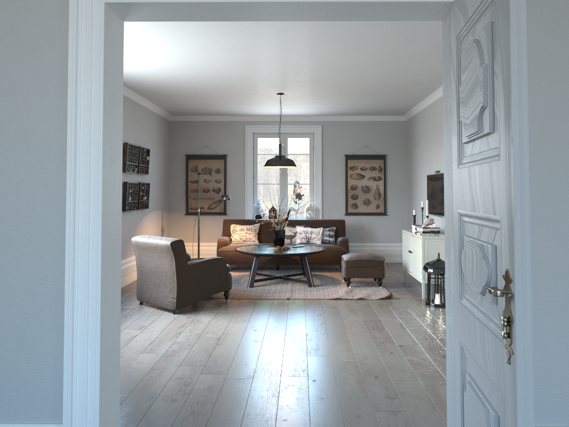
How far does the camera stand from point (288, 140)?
9229 mm

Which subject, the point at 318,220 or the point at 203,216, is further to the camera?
the point at 203,216

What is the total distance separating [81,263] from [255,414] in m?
1.50

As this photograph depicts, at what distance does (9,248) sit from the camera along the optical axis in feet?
6.69

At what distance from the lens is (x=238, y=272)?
801 cm

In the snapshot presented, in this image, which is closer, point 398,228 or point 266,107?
point 266,107

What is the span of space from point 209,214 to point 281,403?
642 cm

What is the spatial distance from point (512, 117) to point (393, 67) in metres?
4.57

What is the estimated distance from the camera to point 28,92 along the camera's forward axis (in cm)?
203

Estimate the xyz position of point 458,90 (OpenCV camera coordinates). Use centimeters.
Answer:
(67, -46, 191)

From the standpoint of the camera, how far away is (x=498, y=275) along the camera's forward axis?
4.88ft

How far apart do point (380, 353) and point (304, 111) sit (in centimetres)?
547

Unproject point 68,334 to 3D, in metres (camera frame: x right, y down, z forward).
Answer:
(-0.88, 0.51, 2.00)

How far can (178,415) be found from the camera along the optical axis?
9.58 ft

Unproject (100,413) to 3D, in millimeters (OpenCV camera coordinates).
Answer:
(-762, 845, 2045)

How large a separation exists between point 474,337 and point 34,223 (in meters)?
1.77

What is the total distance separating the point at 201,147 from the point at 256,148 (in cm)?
103

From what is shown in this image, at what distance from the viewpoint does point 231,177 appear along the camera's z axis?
9247 mm

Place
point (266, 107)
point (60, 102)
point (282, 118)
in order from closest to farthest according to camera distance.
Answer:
1. point (60, 102)
2. point (266, 107)
3. point (282, 118)

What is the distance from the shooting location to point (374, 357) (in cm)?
392

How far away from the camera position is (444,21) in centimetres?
215

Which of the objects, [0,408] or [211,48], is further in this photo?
[211,48]

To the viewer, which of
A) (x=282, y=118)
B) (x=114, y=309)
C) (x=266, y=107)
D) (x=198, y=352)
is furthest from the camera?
(x=282, y=118)
